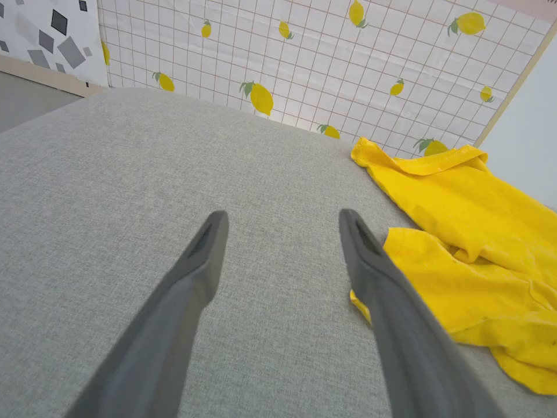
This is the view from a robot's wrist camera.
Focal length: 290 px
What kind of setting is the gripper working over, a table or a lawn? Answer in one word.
Table
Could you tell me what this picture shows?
A gripper with two dark fingers hovers over a grey surface, with a crumpled yellow cloth on the right and a white grid-patterned backdrop printed with yellow fruit behind.
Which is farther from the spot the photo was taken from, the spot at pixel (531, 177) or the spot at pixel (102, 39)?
the spot at pixel (531, 177)
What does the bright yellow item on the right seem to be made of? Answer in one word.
Fabric
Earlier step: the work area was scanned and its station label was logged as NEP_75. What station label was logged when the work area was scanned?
The station label was logged as NEP_75.
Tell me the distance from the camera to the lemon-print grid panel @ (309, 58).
about 80.2cm
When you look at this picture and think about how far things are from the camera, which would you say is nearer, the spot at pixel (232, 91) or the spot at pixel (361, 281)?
the spot at pixel (361, 281)
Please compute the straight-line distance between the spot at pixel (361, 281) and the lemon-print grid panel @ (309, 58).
about 85.3cm
